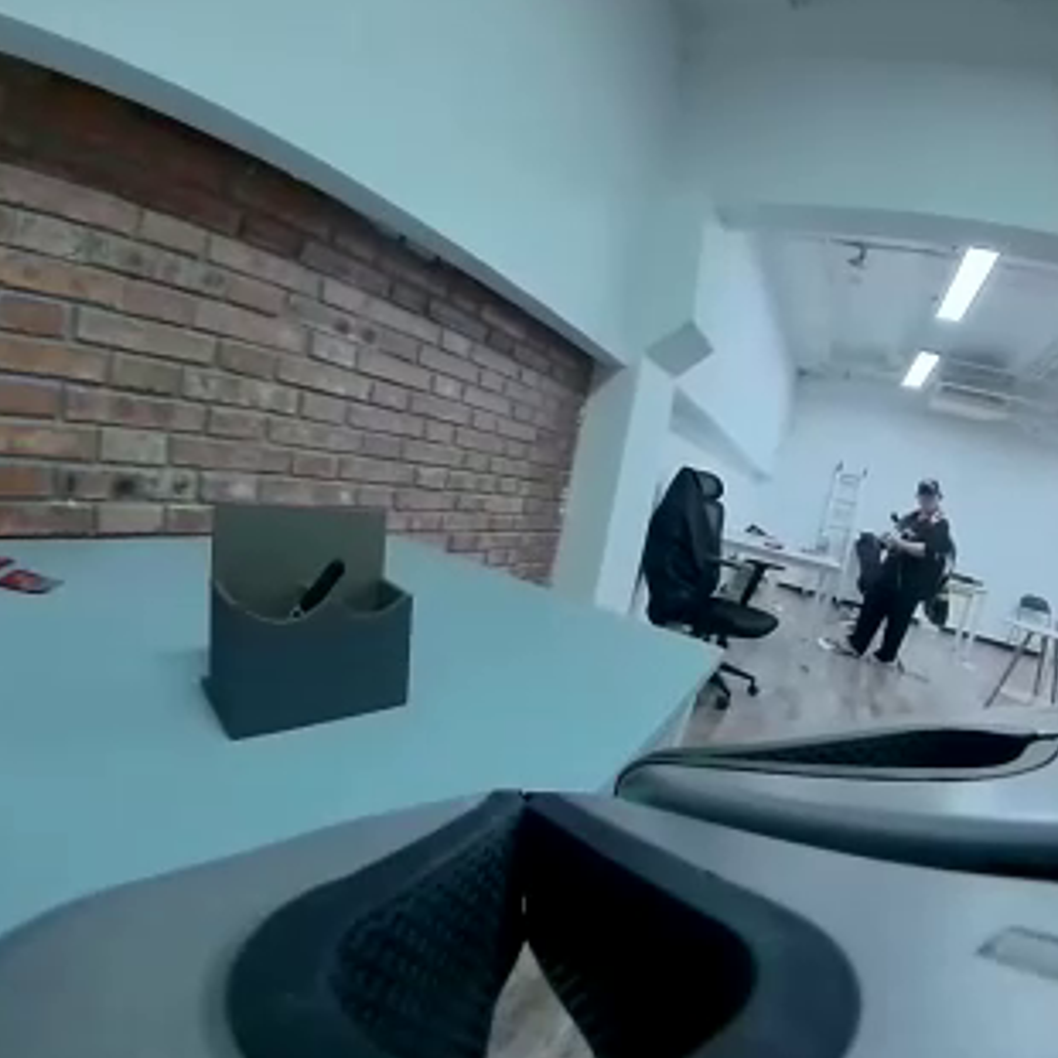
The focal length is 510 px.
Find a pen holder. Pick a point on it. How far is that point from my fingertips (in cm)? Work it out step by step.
Where the fingertips would meet: at (544, 790), depth ~ 11.0 cm
Pen holder: at (305, 619), depth ~ 35.8 cm
Forward = object depth - fingertip depth = 35.8 - 11.0 = 24.8 cm
Right of the fingertips ~ -15.6 cm
Down from the fingertips ~ -0.5 cm
Total distance = sqrt(forward**2 + right**2 + down**2) = sqrt(24.8**2 + (-15.6)**2 + (-0.5)**2) = 29.3 cm
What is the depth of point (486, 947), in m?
0.09
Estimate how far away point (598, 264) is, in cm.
144.9
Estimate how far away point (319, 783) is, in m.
0.31
